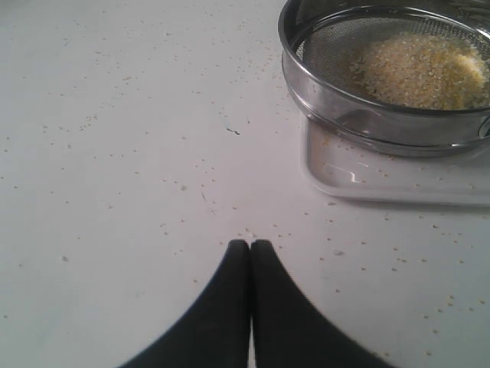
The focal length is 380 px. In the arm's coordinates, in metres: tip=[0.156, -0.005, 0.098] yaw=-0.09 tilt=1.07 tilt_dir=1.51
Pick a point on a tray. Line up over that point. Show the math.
Tray: pixel (383, 180)
Going straight down, the gripper lands at: (256, 362)
Error right in the picture ≈ 0.094 m
Error up in the picture ≈ 0.118 m
Picture right, in the arm's axes = (cos(yaw), sin(yaw)) = (cos(-0.09), sin(-0.09)) = (0.996, -0.090)
Picture up, in the arm's axes = (-sin(yaw), cos(yaw)) = (0.090, 0.996)
Move = error right × picture right + error up × picture up = 0.094 × (0.996, -0.090) + 0.118 × (0.090, 0.996) = (0.104, 0.109) m
New position = tip + move = (0.156, -0.005) + (0.104, 0.109) = (0.260, 0.104) m
Distance to move = √(0.104² + 0.109²) = 0.151 m
Lined up to begin with (within 0.02 m)? 0.151 ≥ 0.02, so no
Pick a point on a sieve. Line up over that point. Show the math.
Sieve: pixel (367, 115)
Going straight down, the gripper lands at: (256, 362)
Error right in the picture ≈ 0.078 m
Error up in the picture ≈ 0.137 m
Picture right, in the arm's axes = (cos(yaw), sin(yaw)) = (cos(-0.09), sin(-0.09)) = (0.996, -0.090)
Picture up, in the arm's axes = (-sin(yaw), cos(yaw)) = (0.090, 0.996)
Move = error right × picture right + error up × picture up = 0.078 × (0.996, -0.090) + 0.137 × (0.090, 0.996) = (0.090, 0.129) m
New position = tip + move = (0.156, -0.005) + (0.090, 0.129) = (0.246, 0.124) m
Distance to move = √(0.090² + 0.129²) = 0.157 m
Lined up to begin with (within 0.02 m)? 0.157 ≥ 0.02, so no
